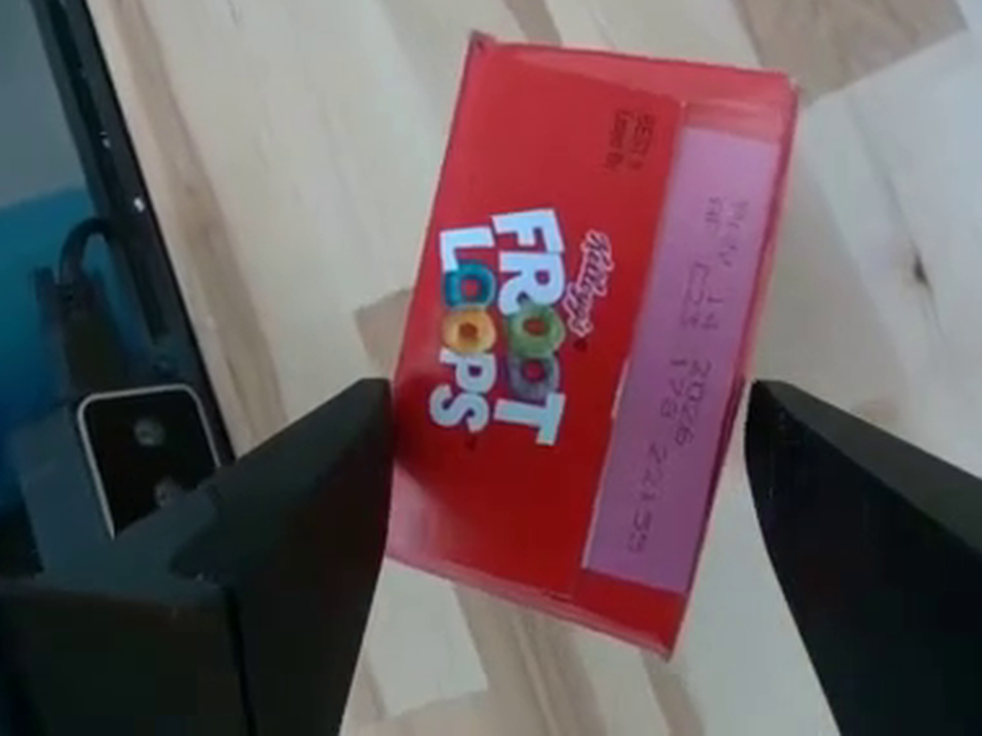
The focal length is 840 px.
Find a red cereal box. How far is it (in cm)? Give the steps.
Position in the image: (599, 242)
Opposite edges: (520, 599), (640, 58)
Size in the image = sqrt((640 - 520)**2 + (599 - 58)**2) = 554 px
Real size ~ 6.8 cm
Depth = focal length * real size / size in the image = 840 * 6.8 / 554 = 10.3 cm
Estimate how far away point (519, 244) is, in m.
0.105
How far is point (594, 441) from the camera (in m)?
0.102
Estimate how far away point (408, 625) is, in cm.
23.8
